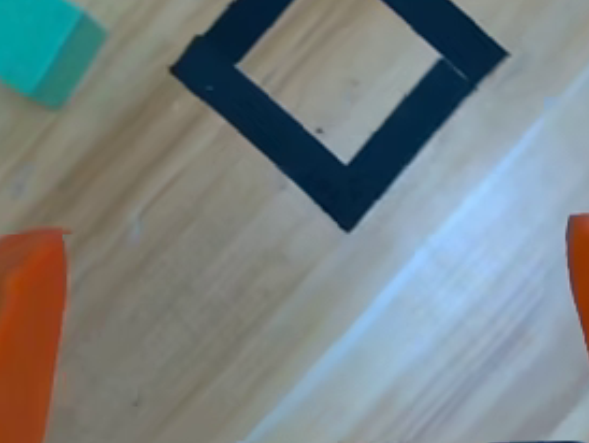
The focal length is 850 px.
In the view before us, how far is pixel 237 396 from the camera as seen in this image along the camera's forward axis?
14.11 inches

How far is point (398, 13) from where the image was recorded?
35.9 centimetres

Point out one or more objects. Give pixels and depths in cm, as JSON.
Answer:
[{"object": "green cube", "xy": [26, 33], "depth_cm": 31.9}]

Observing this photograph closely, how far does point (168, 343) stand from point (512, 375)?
0.475 feet

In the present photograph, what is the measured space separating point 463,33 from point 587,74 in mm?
55

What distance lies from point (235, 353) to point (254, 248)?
0.045 metres

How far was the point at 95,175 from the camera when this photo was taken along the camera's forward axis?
1.179ft

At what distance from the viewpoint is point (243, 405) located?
35.8 cm

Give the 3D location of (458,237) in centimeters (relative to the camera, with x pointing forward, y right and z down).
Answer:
(35.8, 6.9, 0.7)

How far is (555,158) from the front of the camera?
358 mm

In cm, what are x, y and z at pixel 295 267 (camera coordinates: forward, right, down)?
(35.8, 0.0, 1.9)

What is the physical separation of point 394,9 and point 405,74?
1.10 inches

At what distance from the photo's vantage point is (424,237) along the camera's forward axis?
35.8 cm

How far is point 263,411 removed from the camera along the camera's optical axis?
0.358 m

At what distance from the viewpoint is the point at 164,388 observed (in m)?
0.359
